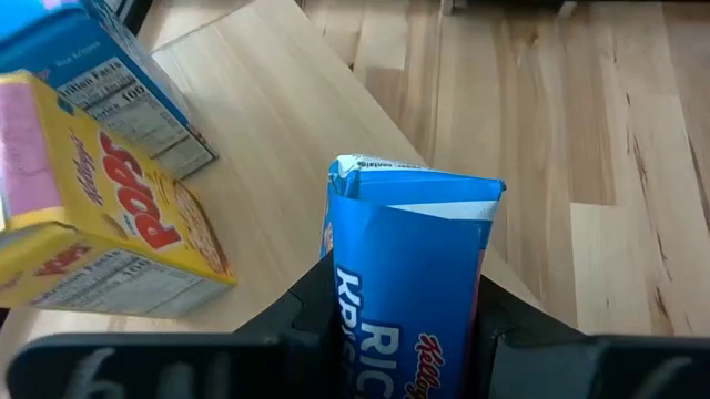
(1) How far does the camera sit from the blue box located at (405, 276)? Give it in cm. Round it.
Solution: 6
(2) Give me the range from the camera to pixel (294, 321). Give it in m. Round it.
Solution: 0.06
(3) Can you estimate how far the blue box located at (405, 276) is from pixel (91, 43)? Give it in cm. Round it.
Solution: 16
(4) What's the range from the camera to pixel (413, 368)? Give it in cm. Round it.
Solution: 7
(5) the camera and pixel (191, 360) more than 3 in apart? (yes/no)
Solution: No
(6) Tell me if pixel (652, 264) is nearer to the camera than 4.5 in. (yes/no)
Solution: No
